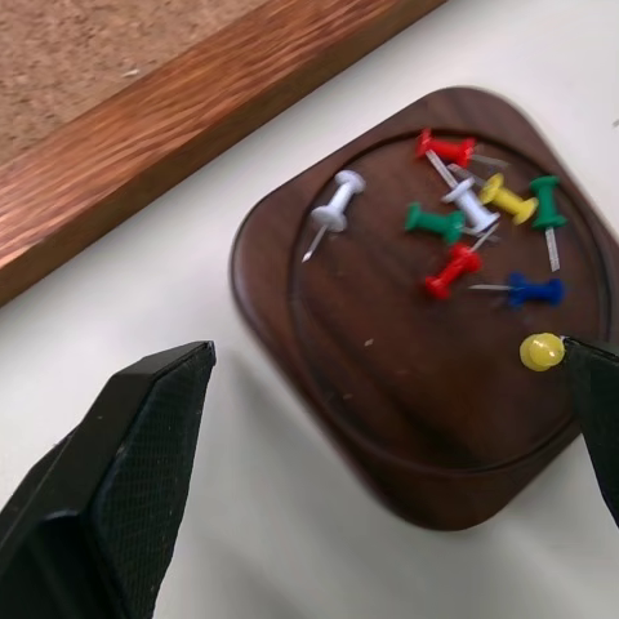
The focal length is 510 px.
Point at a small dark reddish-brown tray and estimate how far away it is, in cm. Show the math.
Position in the image: (316, 374)
Edge pixels: (336, 151), (557, 452)
Size in the image = sqrt((557 - 336)**2 + (452 - 151)**2) = 373 px
Actual size ~ 8.9 cm
Depth = focal length * actual size / size in the image = 510 * 8.9 / 373 = 12.2 cm
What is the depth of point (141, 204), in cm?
11.9
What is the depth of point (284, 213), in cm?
11.7
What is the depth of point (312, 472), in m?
0.115
